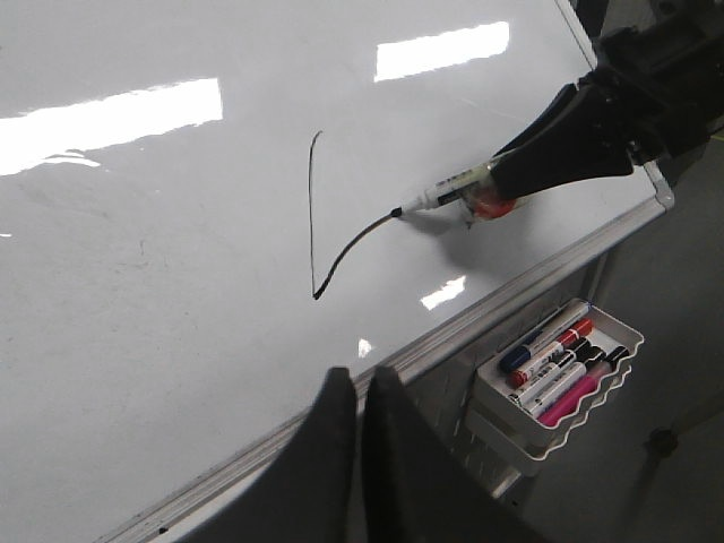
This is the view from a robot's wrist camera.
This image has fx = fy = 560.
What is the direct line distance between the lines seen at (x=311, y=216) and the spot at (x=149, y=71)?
It's about 110 millimetres.
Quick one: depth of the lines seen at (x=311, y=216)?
Its depth is about 316 millimetres.
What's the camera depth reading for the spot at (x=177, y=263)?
About 265 millimetres.
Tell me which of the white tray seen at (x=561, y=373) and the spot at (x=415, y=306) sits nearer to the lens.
The spot at (x=415, y=306) is closer to the camera.
